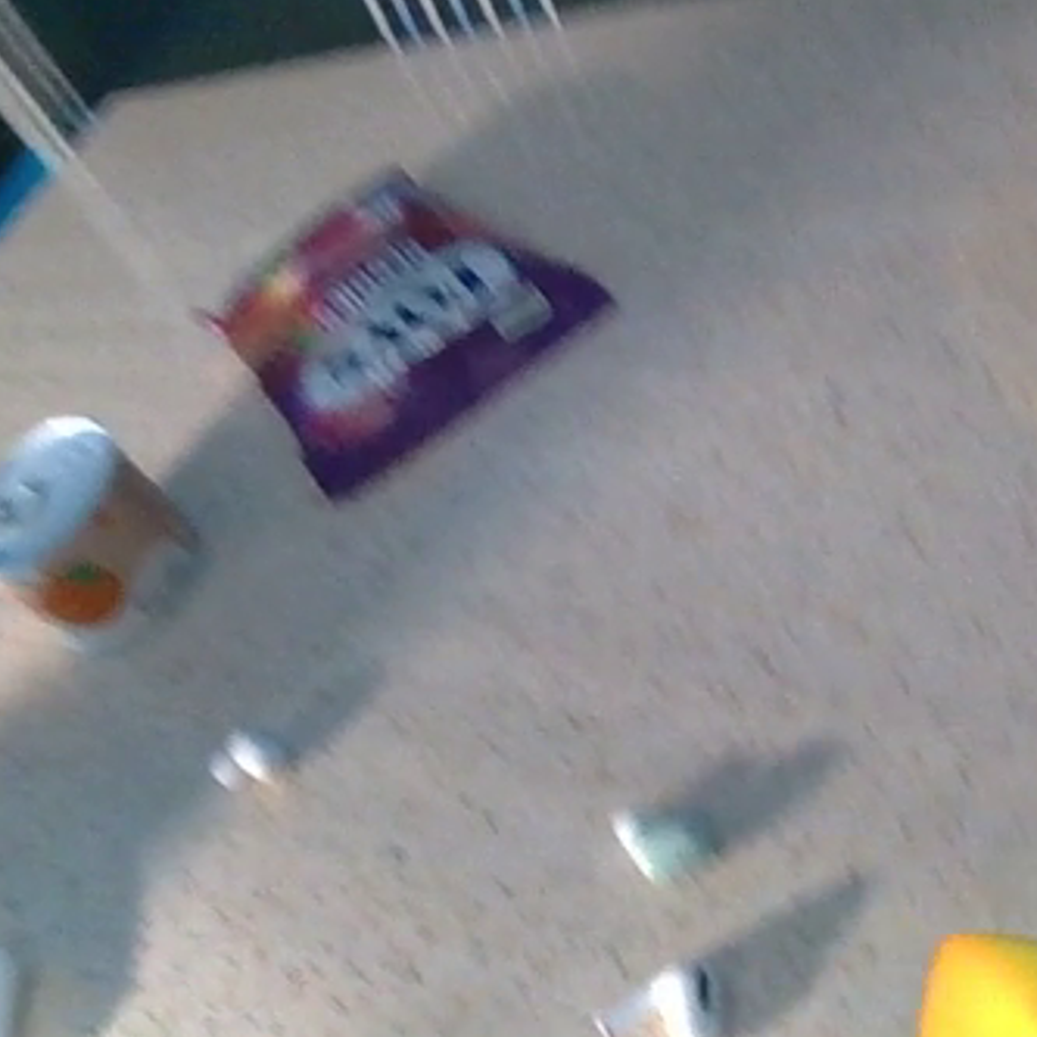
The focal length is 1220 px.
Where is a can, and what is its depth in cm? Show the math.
Pixel: (60, 521)
Edges: (20, 596), (141, 475)
Apparent span = sqrt((141 - 20)**2 + (596 - 475)**2) = 171 px
Actual span ~ 6.5 cm
Distance = focal length * actual span / apparent span = 1220 * 6.5 / 171 = 46.4 cm
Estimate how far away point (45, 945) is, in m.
0.415
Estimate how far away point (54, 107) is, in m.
0.890
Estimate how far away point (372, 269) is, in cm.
50.6
